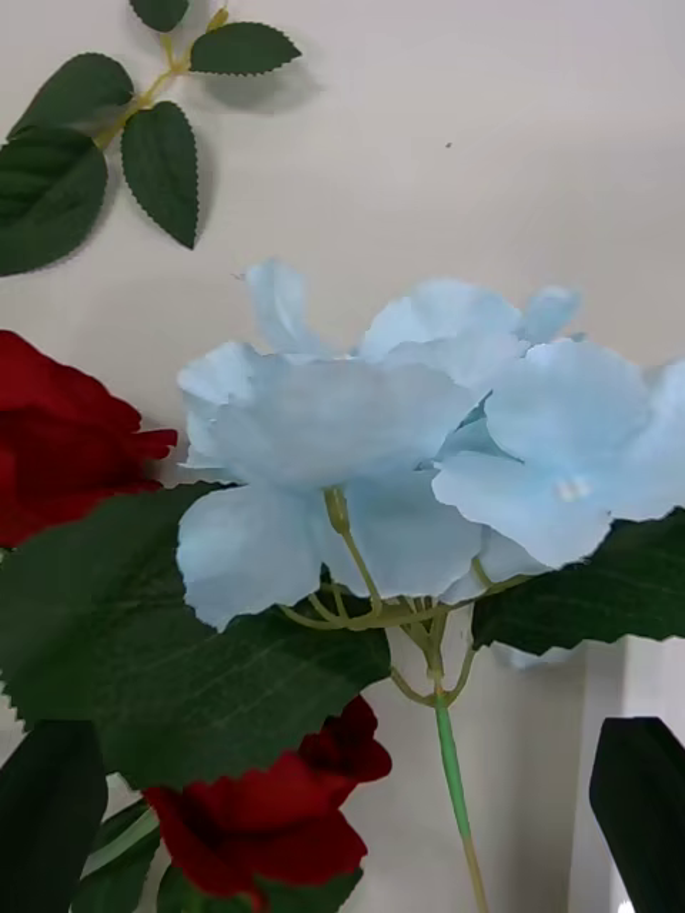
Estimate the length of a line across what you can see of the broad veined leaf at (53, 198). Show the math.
Physical size: about 5.0 cm
Opposite edges: (53, 129), (53, 260)
Size in the image = 260 - 129 = 131 px
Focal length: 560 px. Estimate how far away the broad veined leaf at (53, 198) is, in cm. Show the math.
Depth = focal length * physical size / size in the image = 560 * 5.0 / 131 = 21.4 cm
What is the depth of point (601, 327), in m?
0.21
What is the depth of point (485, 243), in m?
0.21
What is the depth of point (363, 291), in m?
0.22
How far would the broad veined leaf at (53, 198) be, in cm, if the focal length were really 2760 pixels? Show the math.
Depth = focal length * physical size / size in the image = 2760 * 5.0 / 131 = 105.3 cm
